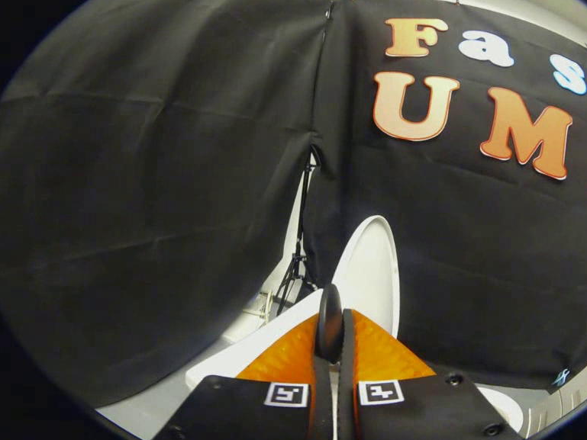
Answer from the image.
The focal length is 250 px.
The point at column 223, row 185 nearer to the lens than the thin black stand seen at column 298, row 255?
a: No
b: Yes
b

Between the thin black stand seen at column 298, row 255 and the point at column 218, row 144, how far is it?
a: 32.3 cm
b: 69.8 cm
b

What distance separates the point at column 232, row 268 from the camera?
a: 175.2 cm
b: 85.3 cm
b

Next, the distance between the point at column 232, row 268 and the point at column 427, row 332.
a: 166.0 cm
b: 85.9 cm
b

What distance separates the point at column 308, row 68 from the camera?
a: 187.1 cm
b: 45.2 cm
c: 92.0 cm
c

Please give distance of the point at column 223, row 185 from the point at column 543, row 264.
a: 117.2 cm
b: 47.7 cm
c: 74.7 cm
a

